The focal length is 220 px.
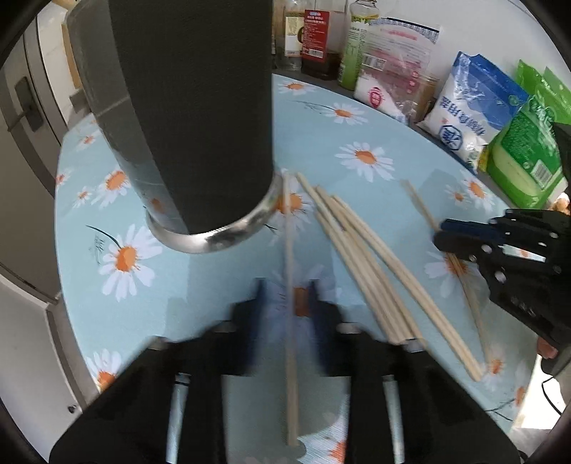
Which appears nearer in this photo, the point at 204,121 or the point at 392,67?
the point at 204,121

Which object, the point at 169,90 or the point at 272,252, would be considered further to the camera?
the point at 272,252

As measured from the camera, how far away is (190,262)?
0.138 metres

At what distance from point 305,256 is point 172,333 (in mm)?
99

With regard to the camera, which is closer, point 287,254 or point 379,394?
point 379,394

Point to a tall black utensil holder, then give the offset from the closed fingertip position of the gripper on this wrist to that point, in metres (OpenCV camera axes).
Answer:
(186, 118), offset (-0.040, -0.081, -0.056)

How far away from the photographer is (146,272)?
0.432 feet

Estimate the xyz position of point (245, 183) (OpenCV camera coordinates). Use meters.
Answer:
(-0.023, -0.029, 0.127)

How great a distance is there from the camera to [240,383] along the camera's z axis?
0.326 feet

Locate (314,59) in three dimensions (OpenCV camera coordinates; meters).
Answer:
(0.054, -0.320, 0.312)

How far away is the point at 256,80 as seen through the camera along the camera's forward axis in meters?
0.085

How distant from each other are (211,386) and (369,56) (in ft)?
1.236

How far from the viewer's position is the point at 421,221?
16.3 centimetres

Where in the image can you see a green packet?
(528, 150)

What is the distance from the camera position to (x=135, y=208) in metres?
0.162

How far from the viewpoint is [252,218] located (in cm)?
14.9

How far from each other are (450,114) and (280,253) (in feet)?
0.947

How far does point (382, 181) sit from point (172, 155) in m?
0.172

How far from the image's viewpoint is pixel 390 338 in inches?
4.44

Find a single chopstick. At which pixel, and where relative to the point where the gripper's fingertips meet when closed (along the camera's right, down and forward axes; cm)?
(290, 250), offset (0.4, -2.3, 1.5)
